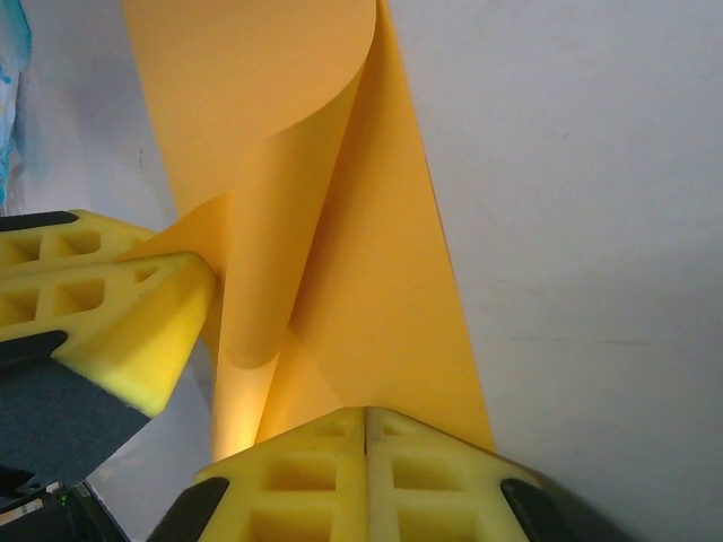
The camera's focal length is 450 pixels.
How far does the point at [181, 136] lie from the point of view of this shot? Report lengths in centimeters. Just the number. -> 13.8
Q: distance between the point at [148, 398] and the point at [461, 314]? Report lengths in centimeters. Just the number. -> 8.1
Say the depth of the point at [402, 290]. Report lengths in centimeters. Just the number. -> 8.3
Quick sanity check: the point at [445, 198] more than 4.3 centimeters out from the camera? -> yes
